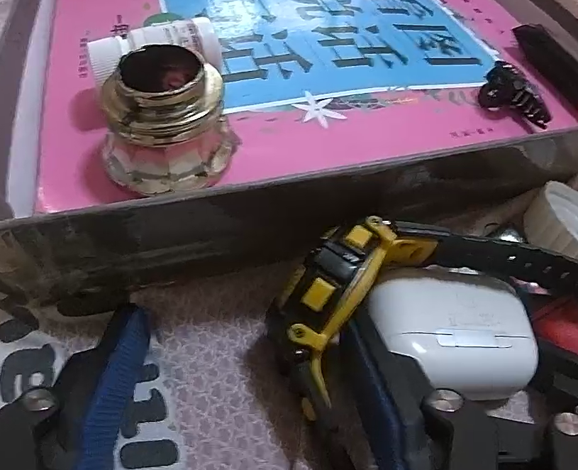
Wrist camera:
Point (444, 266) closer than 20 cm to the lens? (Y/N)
Y
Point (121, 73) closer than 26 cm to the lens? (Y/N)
Y
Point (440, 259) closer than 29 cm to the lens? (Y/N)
Y
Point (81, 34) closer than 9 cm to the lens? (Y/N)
N
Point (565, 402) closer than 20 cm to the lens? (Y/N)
Y
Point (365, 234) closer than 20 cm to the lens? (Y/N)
Y
